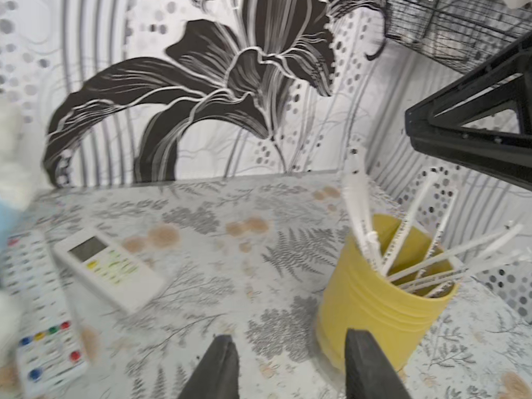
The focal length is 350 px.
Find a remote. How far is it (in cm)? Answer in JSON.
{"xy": [116, 274], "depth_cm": 40.3}
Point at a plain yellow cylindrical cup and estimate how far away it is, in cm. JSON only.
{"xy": [363, 303], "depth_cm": 34.0}
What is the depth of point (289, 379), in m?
0.382
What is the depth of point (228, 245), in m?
0.516
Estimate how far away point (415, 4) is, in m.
0.728
